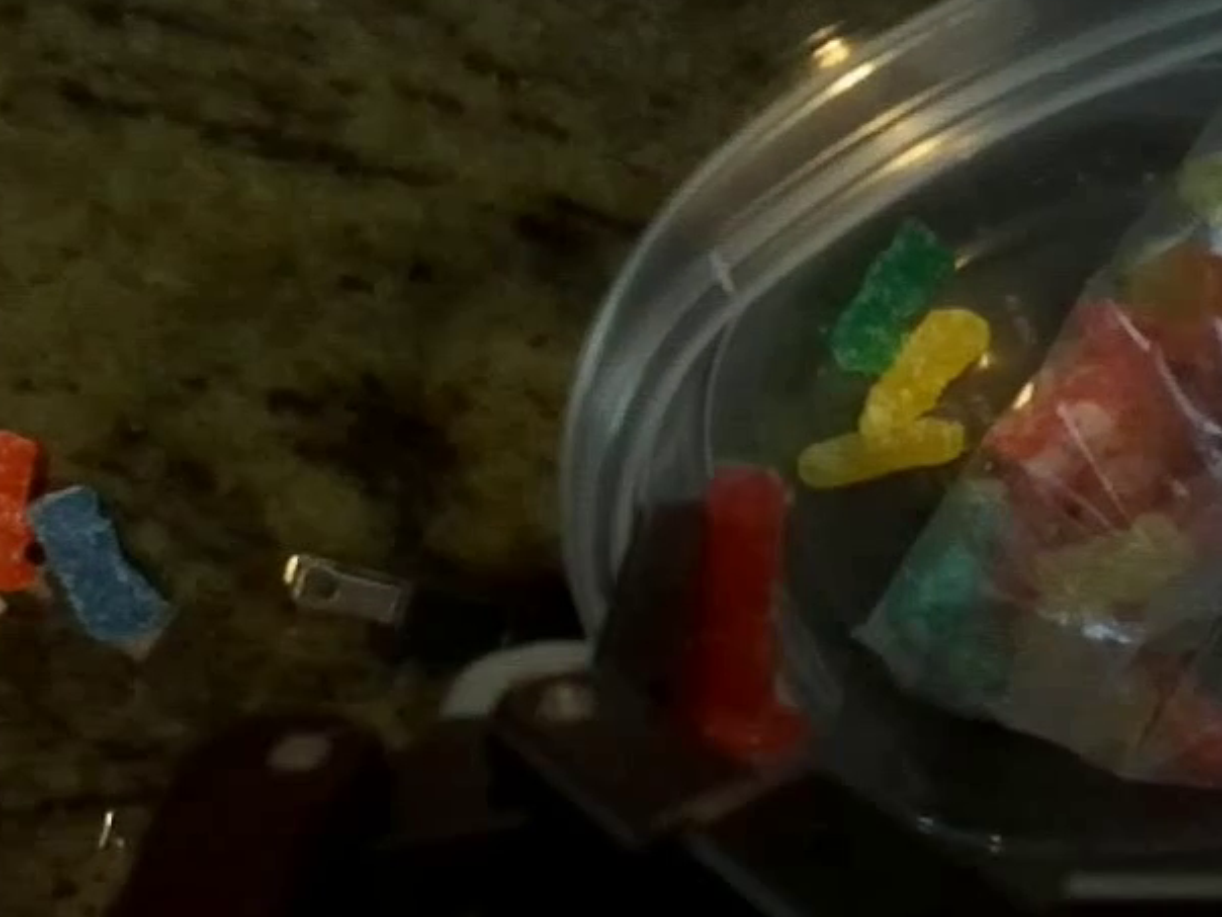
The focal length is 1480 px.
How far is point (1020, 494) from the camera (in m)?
0.25
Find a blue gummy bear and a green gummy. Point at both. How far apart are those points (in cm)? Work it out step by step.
Blue gummy bear: pixel (124, 612), depth ~ 26.6 cm
Green gummy: pixel (915, 262), depth ~ 25.3 cm
Gap across the image ~ 15.4 cm
Depth gap = 26.6 - 25.3 = 1.3 cm
Total distance = sqrt(gap across the image**2 + depth gap**2) = sqrt(15.4**2 + 1.3**2) = 15.5 cm
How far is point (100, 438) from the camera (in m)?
0.26
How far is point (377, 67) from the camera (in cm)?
24.7
